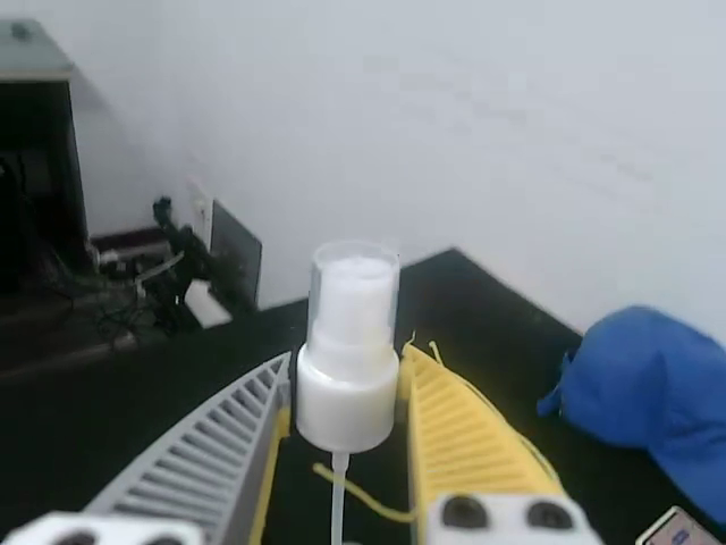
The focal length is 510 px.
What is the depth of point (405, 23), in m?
0.79
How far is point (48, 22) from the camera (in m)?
1.54
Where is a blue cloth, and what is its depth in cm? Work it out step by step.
Location: (652, 387)
Opposite edges: (640, 448), (707, 336)
Size in the image = sqrt((707 - 640)^2 + (448 - 336)^2) = 131 px
Actual size: about 13.1 cm
Depth = focal length * actual size / size in the image = 510 * 13.1 / 131 = 51.0 cm
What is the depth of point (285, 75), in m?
1.09
